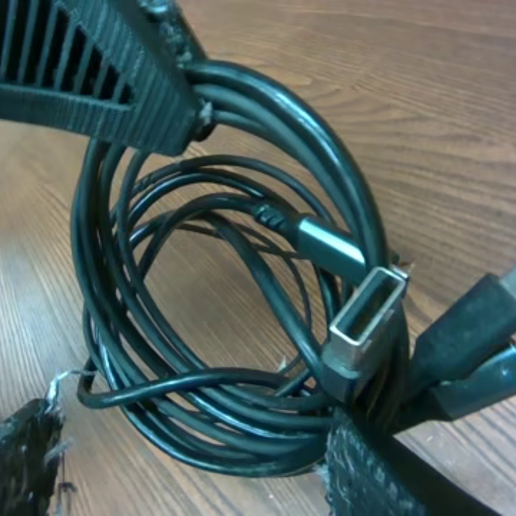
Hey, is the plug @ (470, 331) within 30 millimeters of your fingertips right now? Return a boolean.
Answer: False
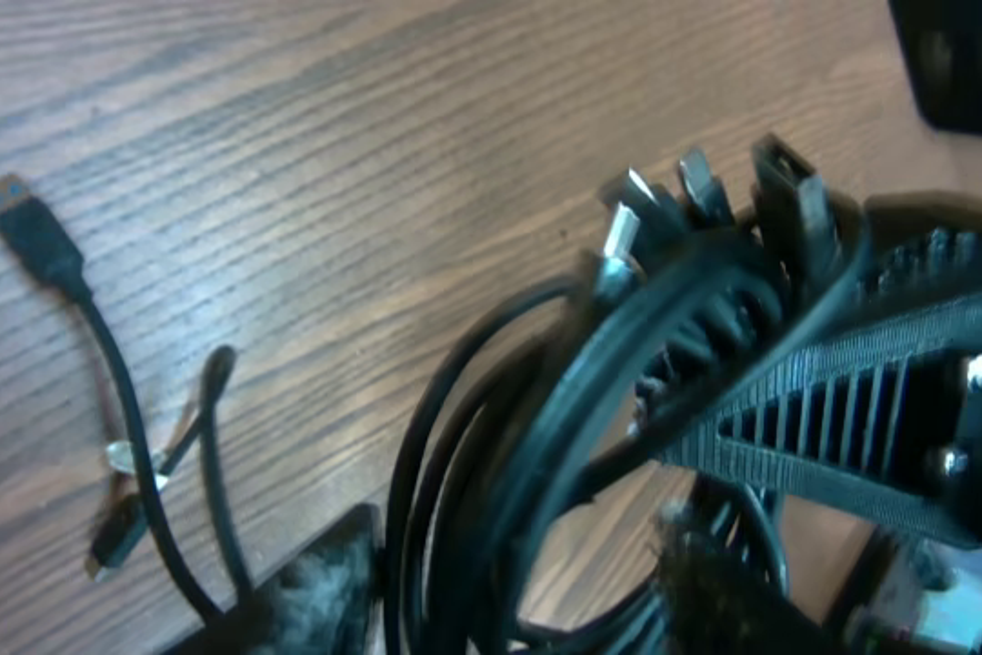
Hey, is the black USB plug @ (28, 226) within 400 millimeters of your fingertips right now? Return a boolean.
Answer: True
